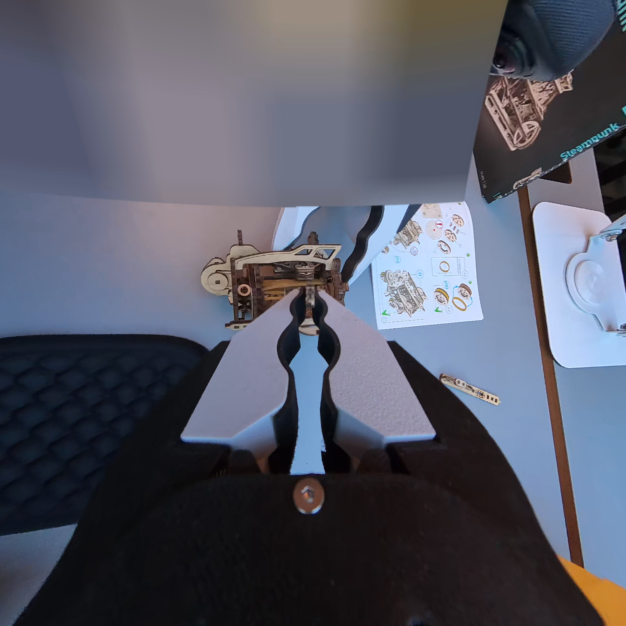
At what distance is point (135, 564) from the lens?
0.04m

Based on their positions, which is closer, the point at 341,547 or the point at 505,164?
the point at 341,547

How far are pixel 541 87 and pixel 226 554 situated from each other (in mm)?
424

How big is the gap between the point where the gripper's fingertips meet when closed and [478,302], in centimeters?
25.8

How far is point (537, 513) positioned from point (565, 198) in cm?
42.1

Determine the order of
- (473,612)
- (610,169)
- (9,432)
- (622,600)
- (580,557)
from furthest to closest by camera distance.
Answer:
1. (610,169)
2. (580,557)
3. (622,600)
4. (9,432)
5. (473,612)

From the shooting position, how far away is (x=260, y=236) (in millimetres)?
252

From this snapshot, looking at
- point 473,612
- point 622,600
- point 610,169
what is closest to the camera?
point 473,612

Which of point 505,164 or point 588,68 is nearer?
point 588,68

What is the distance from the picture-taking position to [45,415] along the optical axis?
177 mm

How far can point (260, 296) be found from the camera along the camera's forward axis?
0.18 m

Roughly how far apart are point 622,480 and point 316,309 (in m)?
0.51

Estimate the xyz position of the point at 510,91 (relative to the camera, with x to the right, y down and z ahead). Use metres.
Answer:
(0.220, -0.247, 0.293)

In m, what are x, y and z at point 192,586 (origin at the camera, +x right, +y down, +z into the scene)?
(-0.018, 0.042, 0.040)

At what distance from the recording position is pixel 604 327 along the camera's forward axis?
0.36 m

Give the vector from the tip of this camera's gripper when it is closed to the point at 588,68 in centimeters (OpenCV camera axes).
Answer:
(24.2, -20.1, 7.6)

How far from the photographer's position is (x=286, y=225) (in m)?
0.18

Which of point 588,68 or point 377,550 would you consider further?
point 588,68

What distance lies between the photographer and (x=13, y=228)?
19.9 cm

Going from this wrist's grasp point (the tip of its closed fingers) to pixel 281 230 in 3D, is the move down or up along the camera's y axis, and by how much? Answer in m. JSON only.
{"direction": "up", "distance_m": 0.043}

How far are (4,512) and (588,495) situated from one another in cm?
56.5

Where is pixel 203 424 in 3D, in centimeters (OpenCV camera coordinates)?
(-2.8, 2.9, 6.7)

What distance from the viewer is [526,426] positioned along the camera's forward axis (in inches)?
12.26

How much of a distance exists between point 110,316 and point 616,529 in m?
0.62

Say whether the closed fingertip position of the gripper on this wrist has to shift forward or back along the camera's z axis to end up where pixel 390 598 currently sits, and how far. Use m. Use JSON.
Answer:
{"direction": "back", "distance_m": 0.114}

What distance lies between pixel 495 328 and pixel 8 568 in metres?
0.47

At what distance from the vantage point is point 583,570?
257 mm
